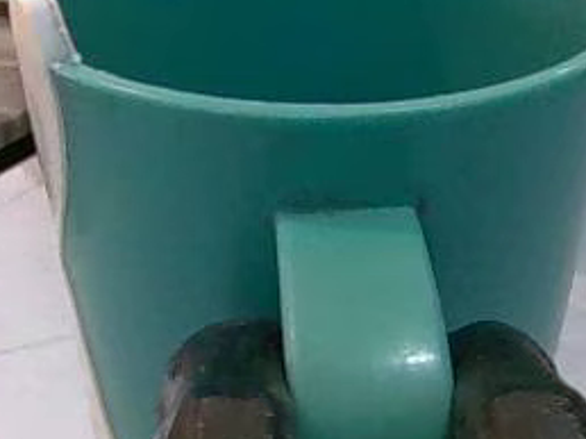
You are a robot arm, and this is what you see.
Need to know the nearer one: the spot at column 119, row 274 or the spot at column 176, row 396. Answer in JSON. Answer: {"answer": "spot at column 176, row 396"}
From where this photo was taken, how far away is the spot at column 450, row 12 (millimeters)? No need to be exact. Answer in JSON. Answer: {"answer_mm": 171}
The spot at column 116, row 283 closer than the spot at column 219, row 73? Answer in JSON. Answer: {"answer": true}
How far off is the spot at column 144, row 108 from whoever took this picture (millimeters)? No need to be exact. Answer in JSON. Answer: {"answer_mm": 98}
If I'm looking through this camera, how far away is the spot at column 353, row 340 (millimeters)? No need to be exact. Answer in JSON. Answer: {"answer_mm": 82}
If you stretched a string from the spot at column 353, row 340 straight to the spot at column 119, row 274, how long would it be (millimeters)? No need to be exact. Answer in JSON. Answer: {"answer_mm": 44}
